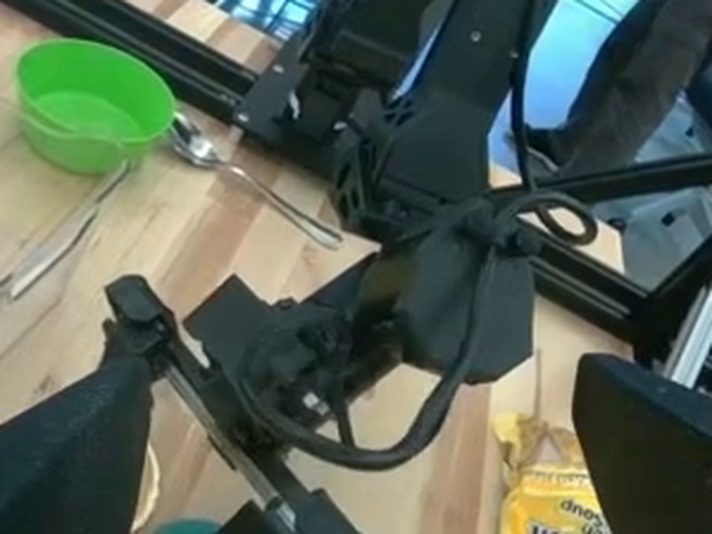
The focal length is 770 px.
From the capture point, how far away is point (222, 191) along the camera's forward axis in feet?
2.019

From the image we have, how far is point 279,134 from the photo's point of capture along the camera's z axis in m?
0.666

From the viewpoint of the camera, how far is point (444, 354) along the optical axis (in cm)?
31.0

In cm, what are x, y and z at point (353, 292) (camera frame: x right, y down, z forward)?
(-0.2, 1.2, 38.0)

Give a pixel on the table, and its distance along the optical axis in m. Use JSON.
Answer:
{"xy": [479, 501], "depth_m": 0.520}

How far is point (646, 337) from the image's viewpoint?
0.723m

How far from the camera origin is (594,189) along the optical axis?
64.9cm

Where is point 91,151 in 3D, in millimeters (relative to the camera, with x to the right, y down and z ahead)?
(-187, -82, 532)

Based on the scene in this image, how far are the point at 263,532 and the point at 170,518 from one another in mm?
109

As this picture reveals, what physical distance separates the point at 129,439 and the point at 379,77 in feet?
1.849

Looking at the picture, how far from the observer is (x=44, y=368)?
0.435 m

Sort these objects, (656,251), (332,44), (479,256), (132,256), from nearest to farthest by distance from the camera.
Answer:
1. (479,256)
2. (132,256)
3. (332,44)
4. (656,251)

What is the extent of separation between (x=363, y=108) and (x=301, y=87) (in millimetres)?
60

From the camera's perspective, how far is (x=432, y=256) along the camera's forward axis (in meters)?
0.318

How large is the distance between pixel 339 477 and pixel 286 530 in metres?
0.160

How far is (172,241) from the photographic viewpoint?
552 millimetres

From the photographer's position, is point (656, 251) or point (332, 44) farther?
point (656, 251)
